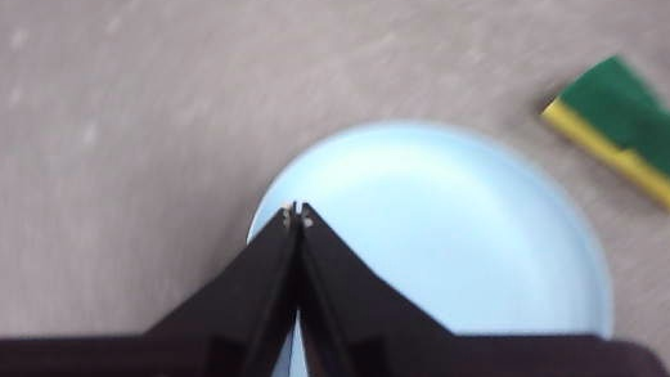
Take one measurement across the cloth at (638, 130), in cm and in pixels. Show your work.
Physical size ≈ 5.9 cm
Opposite edges: (611, 166), (660, 103)
Size in the image = sqrt((660 - 611)^2 + (166 - 103)^2) = 80 px
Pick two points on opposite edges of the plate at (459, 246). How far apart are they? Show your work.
Physical size ≈ 20.1 cm
Opposite edges: (298, 158), (612, 299)
Size in the image = sqrt((612 - 298)^2 + (299 - 158)^2) = 344 px
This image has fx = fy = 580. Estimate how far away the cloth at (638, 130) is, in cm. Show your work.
Depth = focal length * physical size / size in the image = 580 * 5.9 / 80 = 42.8 cm
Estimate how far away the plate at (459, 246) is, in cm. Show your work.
Depth = focal length * physical size / size in the image = 580 * 20.1 / 344 = 33.9 cm
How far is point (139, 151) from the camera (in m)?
0.439
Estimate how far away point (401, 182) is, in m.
0.402
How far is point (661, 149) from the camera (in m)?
0.391
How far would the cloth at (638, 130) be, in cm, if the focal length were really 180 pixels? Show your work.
Depth = focal length * physical size / size in the image = 180 * 5.9 / 80 = 13.3 cm
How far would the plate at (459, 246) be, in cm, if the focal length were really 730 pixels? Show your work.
Depth = focal length * physical size / size in the image = 730 * 20.1 / 344 = 42.7 cm
